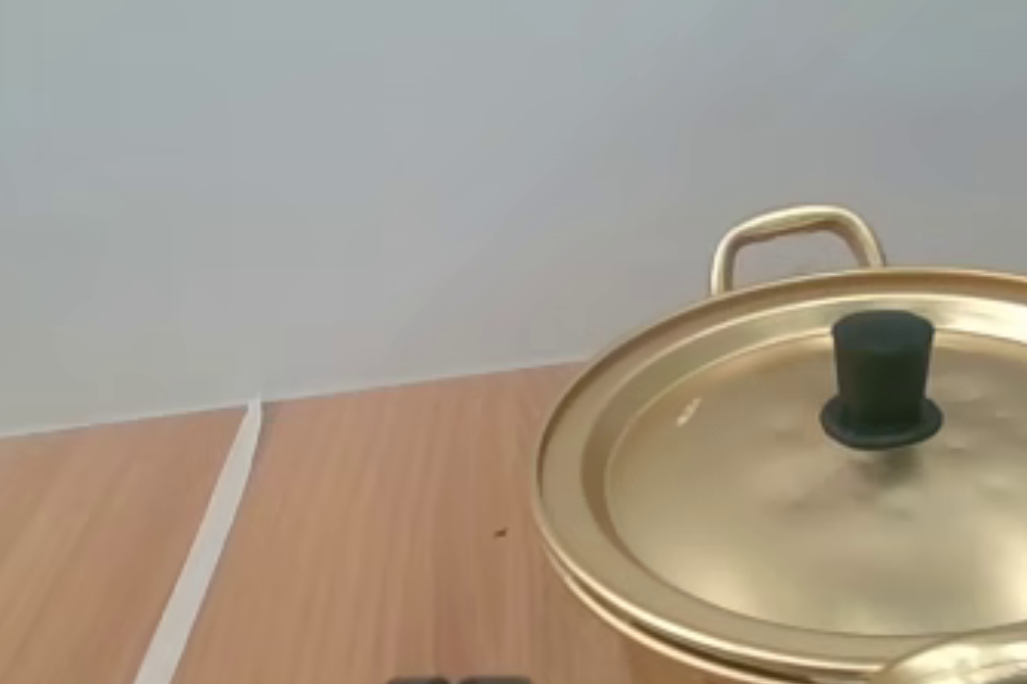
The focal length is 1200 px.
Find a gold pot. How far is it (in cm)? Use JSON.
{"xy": [902, 526], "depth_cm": 25.2}
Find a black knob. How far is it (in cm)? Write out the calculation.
Location: (881, 348)
Endpoints: (881, 311), (881, 446)
Apparent span = 446 − 311 = 135 px
Actual span ≈ 3.1 cm
Depth = focal length × actual span / apparent span = 1200 × 3.1 / 135 = 27.6 cm
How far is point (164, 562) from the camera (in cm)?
41.2
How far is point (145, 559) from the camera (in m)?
0.416
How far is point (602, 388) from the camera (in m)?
0.321
